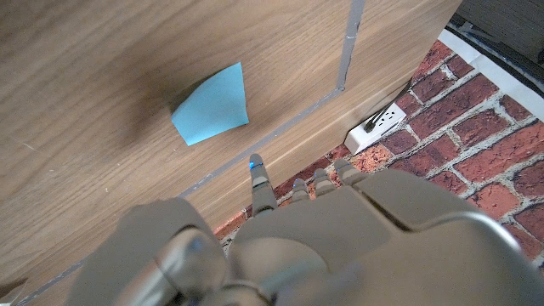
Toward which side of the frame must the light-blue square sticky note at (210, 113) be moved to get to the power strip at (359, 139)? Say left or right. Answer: Right
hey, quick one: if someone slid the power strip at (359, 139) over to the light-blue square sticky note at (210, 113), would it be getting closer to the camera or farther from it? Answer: Closer
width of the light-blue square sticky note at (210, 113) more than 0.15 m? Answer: No
